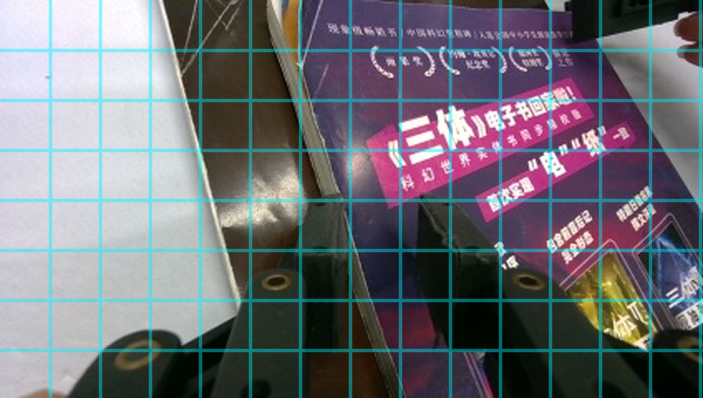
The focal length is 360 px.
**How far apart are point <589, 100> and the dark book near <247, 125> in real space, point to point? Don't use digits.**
One hundred seventy-eight millimetres.

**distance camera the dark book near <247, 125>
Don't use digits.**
One hundred one millimetres.

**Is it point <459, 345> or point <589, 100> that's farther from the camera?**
Point <589, 100>.

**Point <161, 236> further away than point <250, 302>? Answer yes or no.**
Yes.

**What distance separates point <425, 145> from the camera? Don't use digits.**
One hundred sixteen millimetres.

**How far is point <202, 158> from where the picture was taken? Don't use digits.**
One hundred six millimetres.

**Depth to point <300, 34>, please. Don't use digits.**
One hundred seven millimetres.

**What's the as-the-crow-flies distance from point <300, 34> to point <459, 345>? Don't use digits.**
Ninety-four millimetres.

